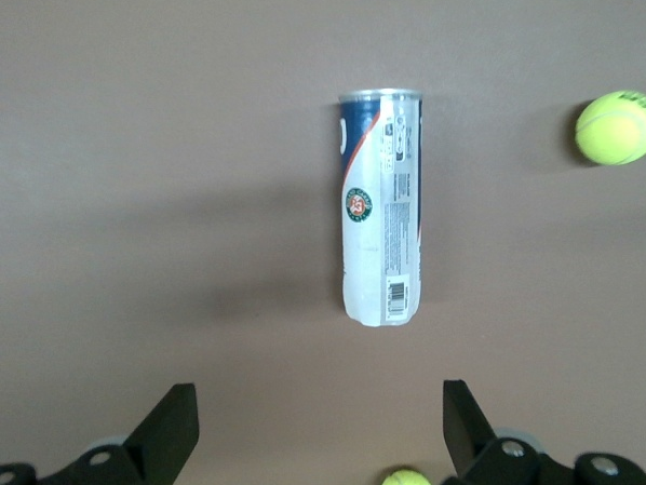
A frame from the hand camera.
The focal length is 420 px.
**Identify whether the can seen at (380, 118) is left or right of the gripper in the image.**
Right for the can seen at (380, 118).

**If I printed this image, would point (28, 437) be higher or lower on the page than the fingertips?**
In the image, point (28, 437) appears lower than the fingertips.

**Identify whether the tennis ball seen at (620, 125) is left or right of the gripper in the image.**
Right for the tennis ball seen at (620, 125).

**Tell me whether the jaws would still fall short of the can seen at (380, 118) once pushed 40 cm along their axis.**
no

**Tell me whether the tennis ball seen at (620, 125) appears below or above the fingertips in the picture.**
In the picture, the tennis ball seen at (620, 125) is above the fingertips.

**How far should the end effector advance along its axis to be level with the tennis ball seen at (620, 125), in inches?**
8.4 in more.

